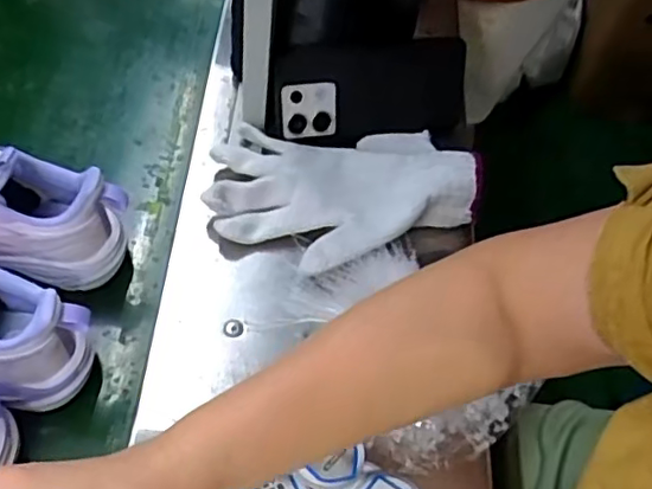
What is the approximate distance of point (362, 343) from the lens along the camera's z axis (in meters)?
0.347

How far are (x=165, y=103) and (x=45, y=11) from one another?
0.191m

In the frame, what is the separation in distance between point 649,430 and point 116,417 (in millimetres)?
333

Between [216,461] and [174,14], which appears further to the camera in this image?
[174,14]

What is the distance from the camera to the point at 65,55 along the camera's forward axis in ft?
2.192

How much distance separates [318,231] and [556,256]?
20.9cm

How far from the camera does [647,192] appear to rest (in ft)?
1.016

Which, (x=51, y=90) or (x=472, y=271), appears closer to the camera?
(x=472, y=271)

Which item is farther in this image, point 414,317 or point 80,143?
point 80,143

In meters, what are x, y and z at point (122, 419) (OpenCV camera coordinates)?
(-0.145, 0.125, 0.460)

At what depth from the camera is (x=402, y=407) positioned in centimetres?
34.5

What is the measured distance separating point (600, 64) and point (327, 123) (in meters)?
1.222

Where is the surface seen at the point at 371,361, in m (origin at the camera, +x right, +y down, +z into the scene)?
(0.022, 0.061, 0.342)

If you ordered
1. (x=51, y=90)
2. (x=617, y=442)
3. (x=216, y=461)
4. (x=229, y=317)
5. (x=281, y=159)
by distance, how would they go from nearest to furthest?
(x=216, y=461), (x=617, y=442), (x=229, y=317), (x=281, y=159), (x=51, y=90)

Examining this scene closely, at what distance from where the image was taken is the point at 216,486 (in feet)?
0.977

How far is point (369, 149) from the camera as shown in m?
0.576

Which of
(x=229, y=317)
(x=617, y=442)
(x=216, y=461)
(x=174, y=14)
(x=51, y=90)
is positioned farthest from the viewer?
(x=174, y=14)

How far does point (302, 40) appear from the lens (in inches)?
22.37

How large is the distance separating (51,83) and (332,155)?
284 mm

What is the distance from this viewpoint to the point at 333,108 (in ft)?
1.887

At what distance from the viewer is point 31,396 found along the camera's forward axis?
0.426m

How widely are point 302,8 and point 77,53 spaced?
0.256m

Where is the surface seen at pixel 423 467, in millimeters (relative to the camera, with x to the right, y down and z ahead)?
(61, 142, 423)
